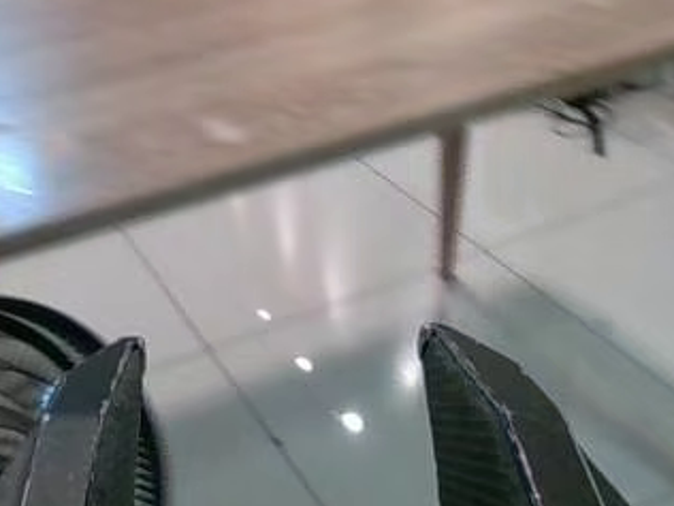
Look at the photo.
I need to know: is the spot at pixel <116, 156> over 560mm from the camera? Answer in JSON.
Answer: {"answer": false}
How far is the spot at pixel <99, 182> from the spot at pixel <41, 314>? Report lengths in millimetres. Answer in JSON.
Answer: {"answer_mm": 174}
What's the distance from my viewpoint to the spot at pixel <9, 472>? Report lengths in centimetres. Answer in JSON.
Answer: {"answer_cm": 8.0}
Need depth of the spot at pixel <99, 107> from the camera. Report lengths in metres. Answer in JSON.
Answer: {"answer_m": 0.474}
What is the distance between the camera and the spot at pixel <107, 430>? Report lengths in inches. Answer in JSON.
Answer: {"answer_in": 3.2}
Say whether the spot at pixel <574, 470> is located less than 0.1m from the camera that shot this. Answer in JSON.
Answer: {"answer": true}
